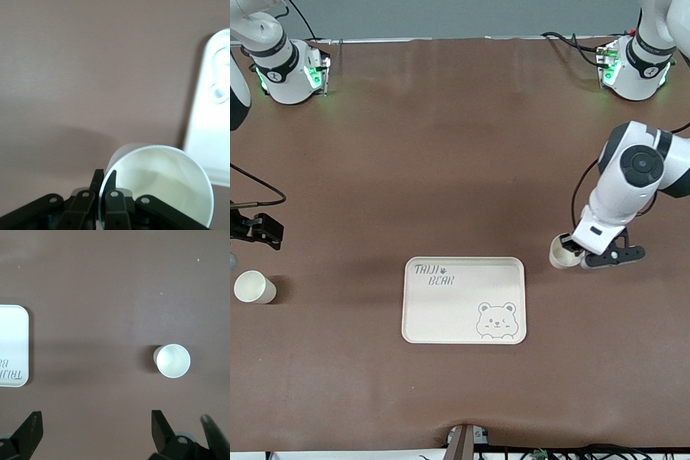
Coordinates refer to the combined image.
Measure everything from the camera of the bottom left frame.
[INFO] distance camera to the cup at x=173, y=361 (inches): 19.3
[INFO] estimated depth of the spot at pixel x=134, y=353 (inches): 19.7
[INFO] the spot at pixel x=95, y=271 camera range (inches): 19.2
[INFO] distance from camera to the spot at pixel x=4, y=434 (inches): 20.2
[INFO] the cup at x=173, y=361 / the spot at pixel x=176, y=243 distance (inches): 12.1
